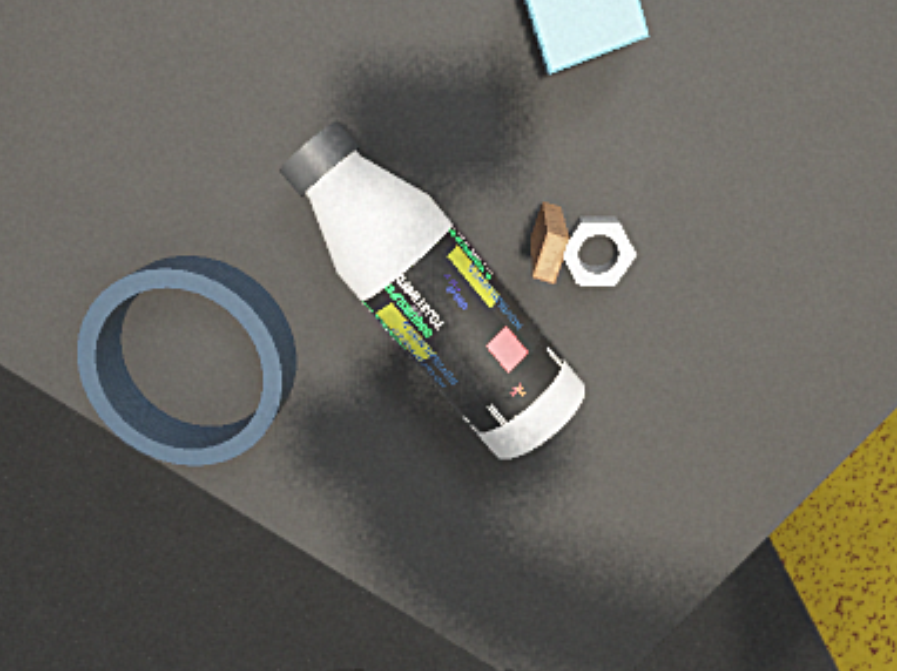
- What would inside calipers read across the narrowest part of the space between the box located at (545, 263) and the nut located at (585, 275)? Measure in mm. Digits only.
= 5
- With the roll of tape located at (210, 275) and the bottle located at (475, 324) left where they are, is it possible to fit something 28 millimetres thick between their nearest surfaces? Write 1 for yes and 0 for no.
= 1
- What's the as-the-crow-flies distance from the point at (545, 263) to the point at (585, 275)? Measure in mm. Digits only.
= 57
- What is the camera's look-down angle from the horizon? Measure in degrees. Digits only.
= 70
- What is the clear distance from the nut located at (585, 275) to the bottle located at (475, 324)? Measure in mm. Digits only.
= 24
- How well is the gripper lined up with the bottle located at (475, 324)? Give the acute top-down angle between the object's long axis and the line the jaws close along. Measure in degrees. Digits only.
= 50
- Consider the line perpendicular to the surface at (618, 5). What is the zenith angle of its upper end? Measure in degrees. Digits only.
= 0
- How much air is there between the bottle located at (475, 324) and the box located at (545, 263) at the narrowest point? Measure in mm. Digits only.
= 18
